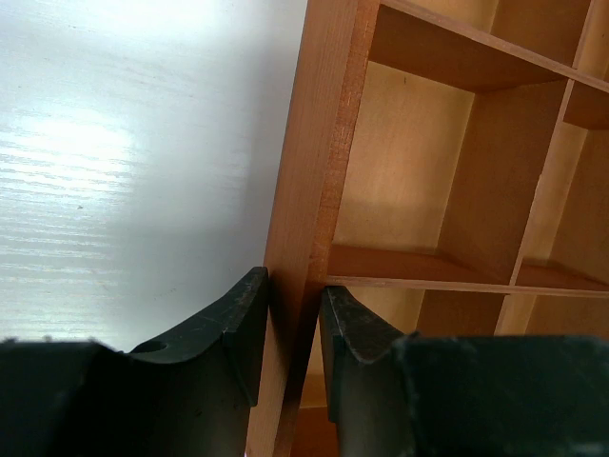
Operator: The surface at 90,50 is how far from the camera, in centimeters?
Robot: 12.2 cm.
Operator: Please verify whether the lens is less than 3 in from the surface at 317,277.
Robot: No.
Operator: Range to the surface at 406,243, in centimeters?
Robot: 17.7 cm.
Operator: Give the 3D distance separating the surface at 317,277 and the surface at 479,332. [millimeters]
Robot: 87 mm.
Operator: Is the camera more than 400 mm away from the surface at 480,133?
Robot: No.
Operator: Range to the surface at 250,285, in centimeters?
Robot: 11.9 cm.
